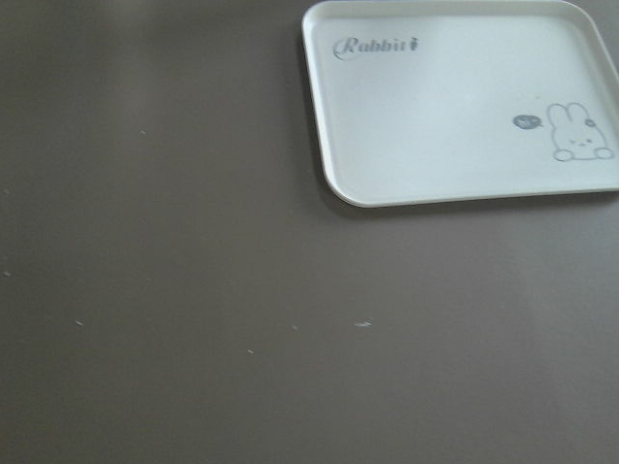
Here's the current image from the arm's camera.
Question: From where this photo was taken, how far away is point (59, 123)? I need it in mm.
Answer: It's 427 mm away.

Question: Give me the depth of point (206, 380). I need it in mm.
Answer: About 338 mm from the camera.

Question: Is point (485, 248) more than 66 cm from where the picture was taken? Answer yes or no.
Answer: No.

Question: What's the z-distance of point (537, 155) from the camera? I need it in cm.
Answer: Estimated at 41.7 cm.

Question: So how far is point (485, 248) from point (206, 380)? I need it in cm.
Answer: 25.0 cm

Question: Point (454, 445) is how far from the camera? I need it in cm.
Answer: It's roughly 32.2 cm from the lens.

